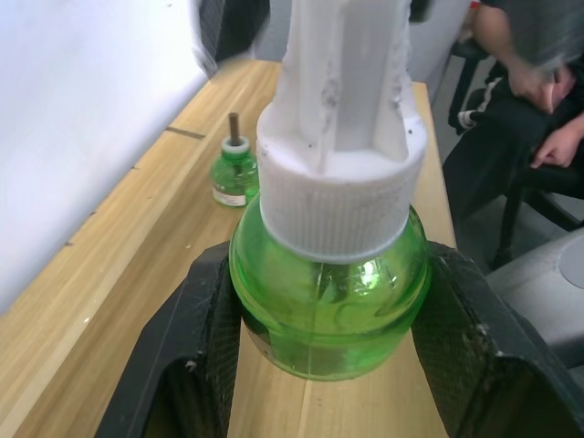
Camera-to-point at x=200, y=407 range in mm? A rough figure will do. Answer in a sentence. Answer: I'd say 61 millimetres.
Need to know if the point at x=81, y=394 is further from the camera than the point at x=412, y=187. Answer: yes
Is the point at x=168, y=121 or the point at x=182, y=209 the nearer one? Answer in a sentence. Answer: The point at x=182, y=209 is closest.
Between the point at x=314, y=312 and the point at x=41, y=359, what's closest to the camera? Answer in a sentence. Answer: The point at x=314, y=312 sits closer.
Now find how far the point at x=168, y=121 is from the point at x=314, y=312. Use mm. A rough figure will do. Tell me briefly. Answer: approx 380 millimetres
